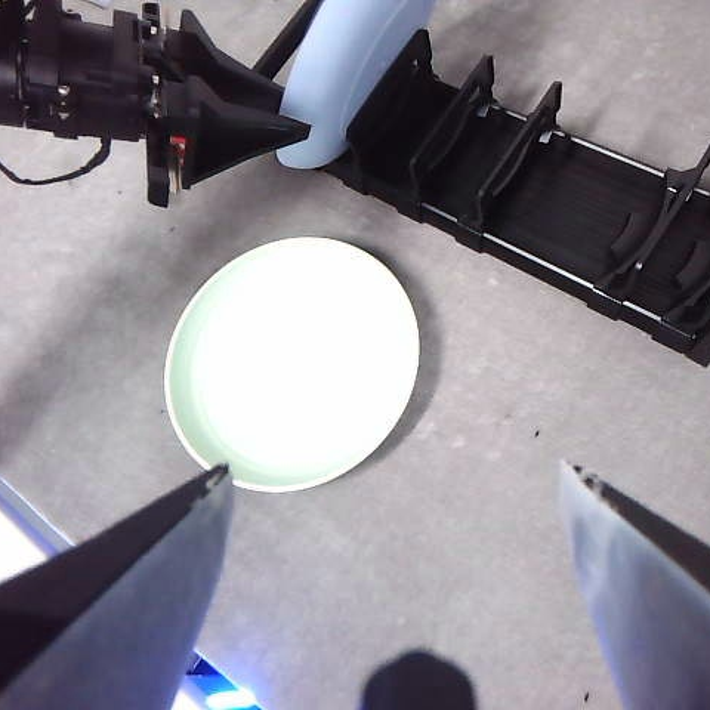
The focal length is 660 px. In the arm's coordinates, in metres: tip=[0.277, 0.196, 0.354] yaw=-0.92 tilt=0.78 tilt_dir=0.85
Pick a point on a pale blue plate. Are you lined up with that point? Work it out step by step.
Pale blue plate: at (345, 67)
Spot straight below the gripper: (497, 584)
Offset right in the picture ≈ -0.079 m
Offset up in the picture ≈ 0.308 m
Picture right, in the arm's axes = (cos(yaw), sin(yaw)) = (cos(-0.92), sin(-0.92)) = (0.606, -0.796)
Picture up, in the arm's axes = (-sin(yaw), cos(yaw)) = (0.796, 0.606)
Move = offset right × picture right + offset up × picture up = -0.079 × (0.606, -0.796) + 0.308 × (0.796, 0.606) = (0.197, 0.250) m
New position = tip + move = (0.277, 0.196) + (0.197, 0.250) = (0.474, 0.446) m
Distance to move = √(0.197² + 0.250²) = 0.318 m
Lined up (within 0.02 m)? 0.318 ≥ 0.02, so no
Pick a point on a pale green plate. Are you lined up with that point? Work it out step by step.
Pale green plate: at (295, 364)
Spot straight below the gripper: (497, 584)
Offset right in the picture ≈ -0.152 m
Offset up in the picture ≈ 0.162 m
Picture right, in the arm's axes = (cos(yaw), sin(yaw)) = (cos(-0.92), sin(-0.92)) = (0.606, -0.796)
Picture up, in the arm's axes = (-sin(yaw), cos(yaw)) = (0.796, 0.606)
Move = offset right × picture right + offset up × picture up = -0.152 × (0.606, -0.796) + 0.162 × (0.796, 0.606) = (0.037, 0.219) m
New position = tip + move = (0.277, 0.196) + (0.037, 0.219) = (0.314, 0.415) m
Distance to move = √(0.037² + 0.219²) = 0.222 m
Lined up (within 0.02 m)? 0.222 ≥ 0.02, so no
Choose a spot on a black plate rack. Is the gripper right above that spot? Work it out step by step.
Black plate rack: at (592, 184)
Spot straight below the gripper: (497, 584)
Offset right in the picture ≈ 0.084 m
Offset up in the picture ≈ 0.290 m
Picture right, in the arm's axes = (cos(yaw), sin(yaw)) = (cos(-0.92), sin(-0.92)) = (0.606, -0.796)
Picture up, in the arm's axes = (-sin(yaw), cos(yaw)) = (0.796, 0.606)
Move = offset right × picture right + offset up × picture up = 0.084 × (0.606, -0.796) + 0.290 × (0.796, 0.606) = (0.282, 0.109) m
New position = tip + move = (0.277, 0.196) + (0.282, 0.109) = (0.559, 0.305) m
Distance to move = √(0.282² + 0.109²) = 0.302 m
Lined up (within 0.02 m)? 0.302 ≥ 0.02, so no
